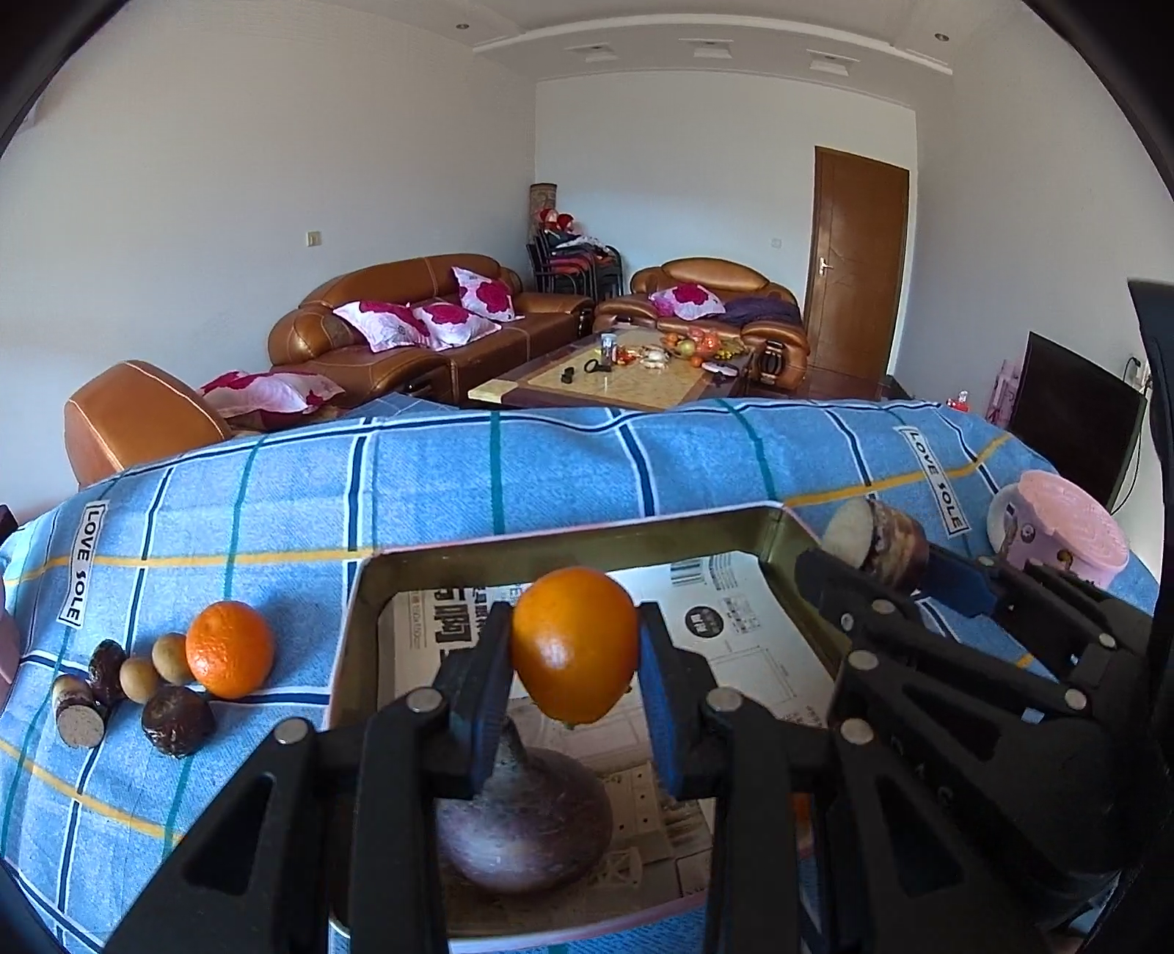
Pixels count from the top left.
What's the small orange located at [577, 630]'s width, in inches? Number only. 1.2
